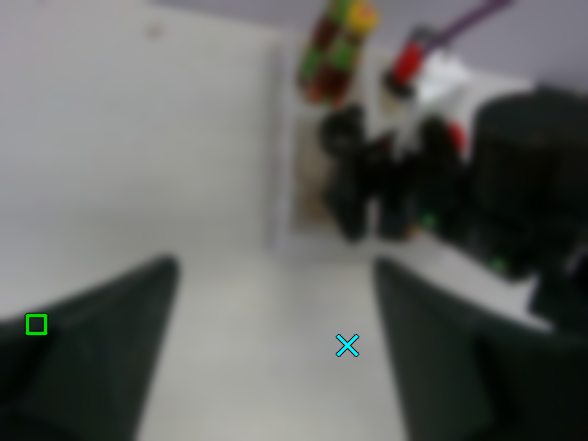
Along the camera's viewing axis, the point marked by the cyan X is 0.469 m out.
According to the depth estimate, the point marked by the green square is 0.078 m from the camera.
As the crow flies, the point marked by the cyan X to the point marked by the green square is 0.436 m.
